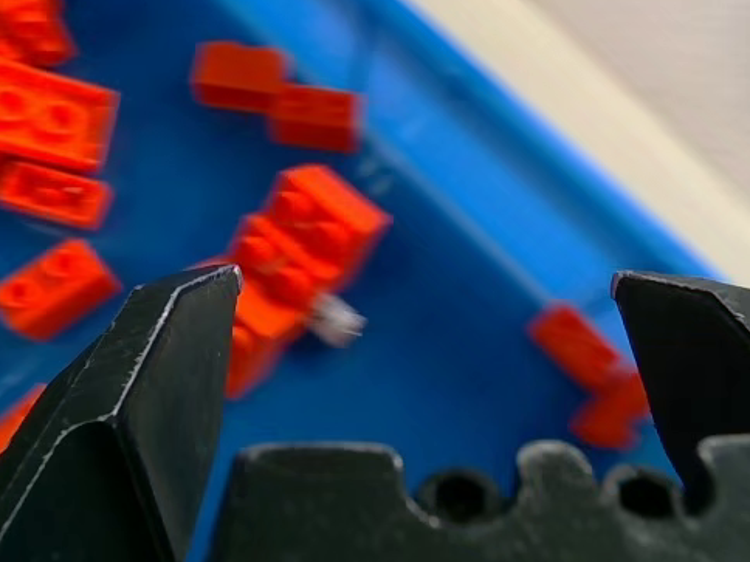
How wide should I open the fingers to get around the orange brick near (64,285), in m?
0.022 meters
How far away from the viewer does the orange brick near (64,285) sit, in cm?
18.0 centimeters
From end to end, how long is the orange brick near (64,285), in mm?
31 millimeters
